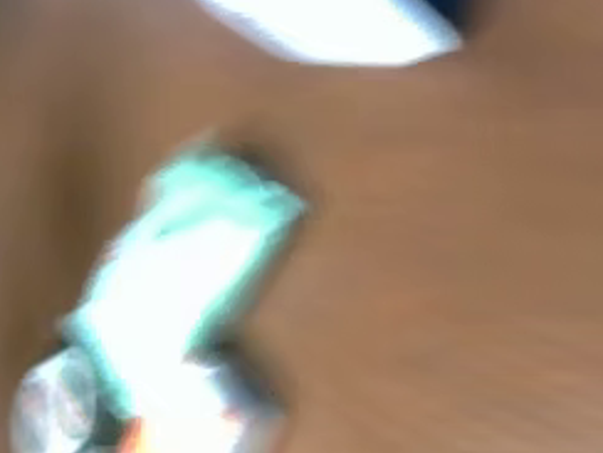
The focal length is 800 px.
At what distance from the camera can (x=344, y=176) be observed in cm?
33.1

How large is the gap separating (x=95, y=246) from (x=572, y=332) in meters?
0.326

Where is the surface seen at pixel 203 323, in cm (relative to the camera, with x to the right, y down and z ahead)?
(-4.0, 4.1, 35.4)

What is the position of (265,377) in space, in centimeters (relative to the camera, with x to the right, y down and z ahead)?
(-1.4, 6.5, 35.0)

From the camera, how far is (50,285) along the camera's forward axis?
1.733 ft

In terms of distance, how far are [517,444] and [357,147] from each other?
0.139 metres

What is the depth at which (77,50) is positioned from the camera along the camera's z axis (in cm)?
55.8

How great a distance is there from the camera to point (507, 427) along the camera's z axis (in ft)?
0.816

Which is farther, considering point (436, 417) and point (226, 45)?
point (226, 45)

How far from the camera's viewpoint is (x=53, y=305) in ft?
1.707

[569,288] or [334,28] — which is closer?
[569,288]

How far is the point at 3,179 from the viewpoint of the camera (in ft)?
2.037

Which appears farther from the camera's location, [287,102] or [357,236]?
[287,102]

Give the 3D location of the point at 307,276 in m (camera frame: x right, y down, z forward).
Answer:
(0.004, 0.021, 0.339)

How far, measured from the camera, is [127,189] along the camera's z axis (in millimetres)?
472

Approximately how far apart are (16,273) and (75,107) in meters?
0.120

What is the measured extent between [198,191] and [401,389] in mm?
132

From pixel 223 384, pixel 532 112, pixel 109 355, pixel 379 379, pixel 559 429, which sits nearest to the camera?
pixel 559 429

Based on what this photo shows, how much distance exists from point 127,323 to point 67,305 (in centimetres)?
13.3

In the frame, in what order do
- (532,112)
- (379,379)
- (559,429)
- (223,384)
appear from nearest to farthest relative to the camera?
(559,429) < (532,112) < (379,379) < (223,384)

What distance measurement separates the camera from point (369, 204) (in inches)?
12.51

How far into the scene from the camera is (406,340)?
11.43 inches

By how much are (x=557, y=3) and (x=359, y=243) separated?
117mm
